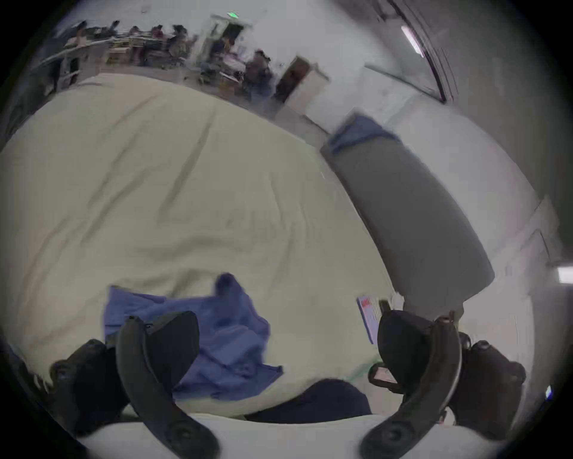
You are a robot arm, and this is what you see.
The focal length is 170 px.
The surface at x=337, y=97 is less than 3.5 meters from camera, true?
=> No
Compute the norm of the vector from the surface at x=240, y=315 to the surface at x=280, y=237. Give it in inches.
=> 10 inches
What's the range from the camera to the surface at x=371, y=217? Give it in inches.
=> 36 inches
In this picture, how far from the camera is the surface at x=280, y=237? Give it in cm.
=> 47 centimeters
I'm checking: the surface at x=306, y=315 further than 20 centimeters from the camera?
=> Yes
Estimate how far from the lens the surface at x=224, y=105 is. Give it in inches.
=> 33 inches
